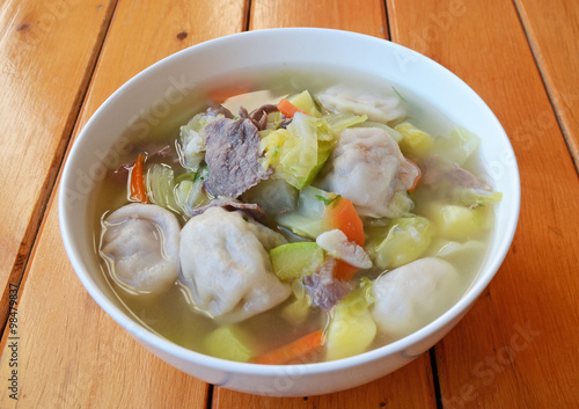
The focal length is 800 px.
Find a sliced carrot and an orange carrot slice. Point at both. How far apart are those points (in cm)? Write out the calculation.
Sliced carrot: pixel (350, 228), depth ≈ 30.1 cm
Orange carrot slice: pixel (293, 350), depth ≈ 28.7 cm
Gap in the image plane ≈ 4.8 cm
Depth gap = 30.1 - 28.7 = 1.4 cm
Distance = sqrt(gap in the image plane^2 + depth gap^2) = sqrt(4.8^2 + 1.4^2) = 5.0 cm
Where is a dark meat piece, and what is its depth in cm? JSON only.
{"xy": [233, 156], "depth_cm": 31.4}
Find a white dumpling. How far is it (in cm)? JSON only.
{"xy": [229, 265], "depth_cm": 28.8}
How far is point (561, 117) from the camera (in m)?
0.38
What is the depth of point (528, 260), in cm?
32.5
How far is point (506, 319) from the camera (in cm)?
30.9
